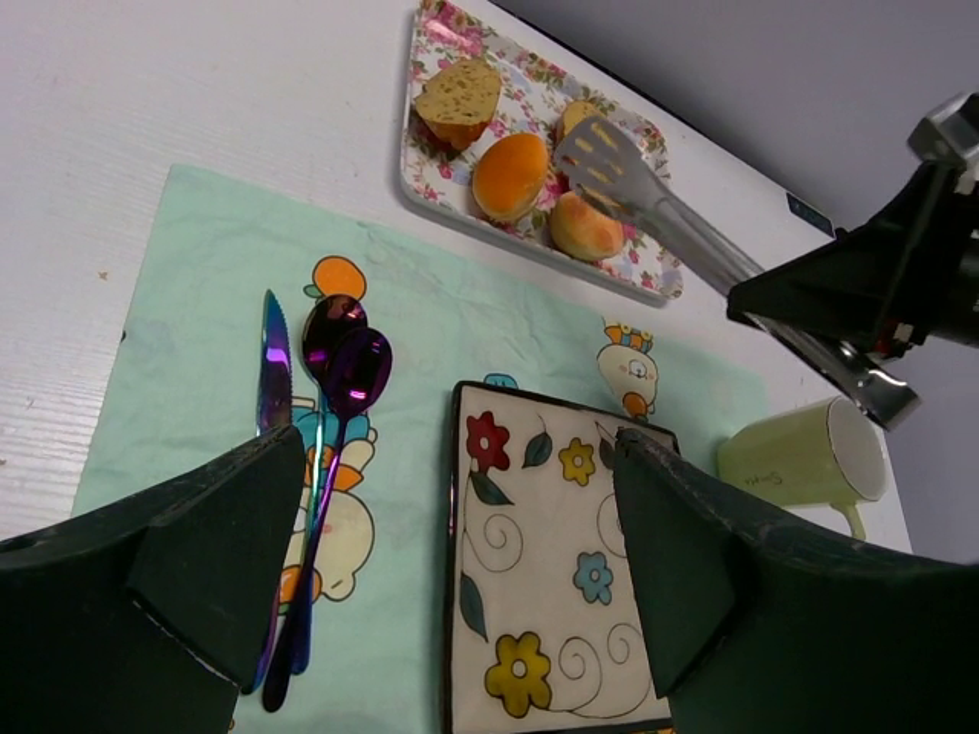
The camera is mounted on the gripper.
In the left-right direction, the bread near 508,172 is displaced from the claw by 2.6 cm to the right.
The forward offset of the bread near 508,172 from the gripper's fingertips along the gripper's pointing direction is 31.5 cm.
